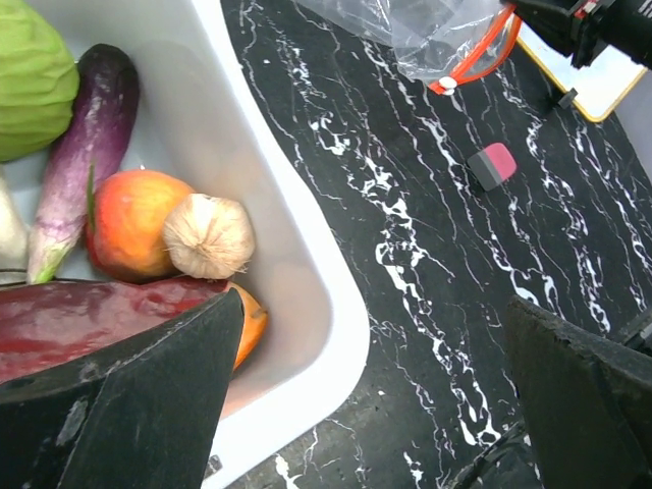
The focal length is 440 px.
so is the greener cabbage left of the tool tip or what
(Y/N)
Y
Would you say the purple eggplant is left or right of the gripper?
Left!
